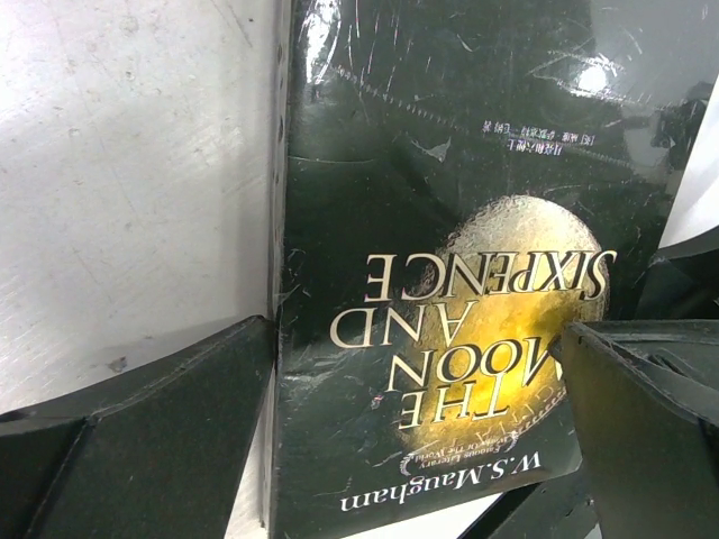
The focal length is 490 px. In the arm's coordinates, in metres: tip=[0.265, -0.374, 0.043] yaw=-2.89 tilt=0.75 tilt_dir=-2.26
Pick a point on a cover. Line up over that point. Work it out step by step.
Cover: at (493, 117)
Spot straight below the gripper: (401, 318)
Offset right in the image ≈ 0.031 m
Offset up in the image ≈ 0.060 m
Image right, in the arm's axes = (cos(yaw), sin(yaw)) = (cos(-2.89), sin(-2.89)) = (-0.969, -0.249)
Image up, in the arm's axes = (-sin(yaw), cos(yaw)) = (0.249, -0.969)
Move = offset right · image right + offset up · image up = 0.031 · (-0.969, -0.249) + 0.060 · (0.249, -0.969) = (-0.015, -0.066) m
Target = tip + move = (0.265, -0.374) + (-0.015, -0.066) = (0.250, -0.440) m
Length of the move = √((-0.015)² + (-0.066)²) = 0.068 m
Lined up to begin with (within 0.02 m)? 0.068 ≥ 0.02, so no
